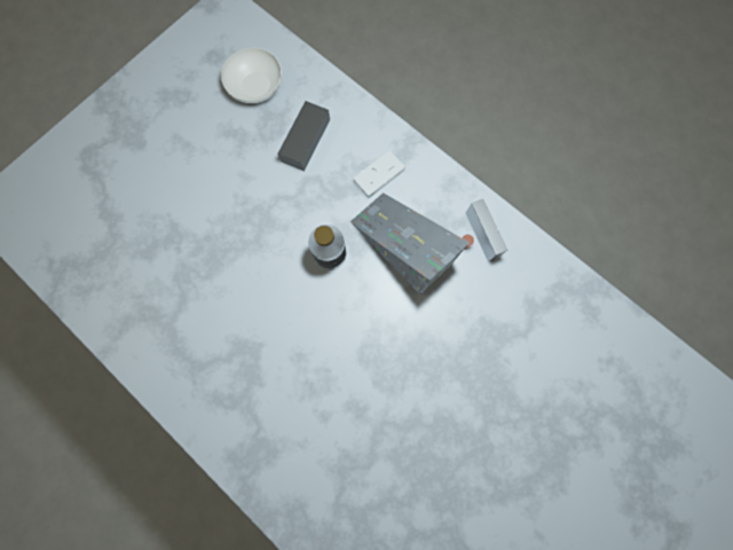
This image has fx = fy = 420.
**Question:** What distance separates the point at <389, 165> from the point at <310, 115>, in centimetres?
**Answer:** 17.1

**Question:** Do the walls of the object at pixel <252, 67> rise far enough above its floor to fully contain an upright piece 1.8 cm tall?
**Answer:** Yes.

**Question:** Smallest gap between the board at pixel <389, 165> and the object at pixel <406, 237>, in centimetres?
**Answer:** 0.7

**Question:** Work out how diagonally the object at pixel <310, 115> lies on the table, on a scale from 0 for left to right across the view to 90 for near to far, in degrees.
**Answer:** 66

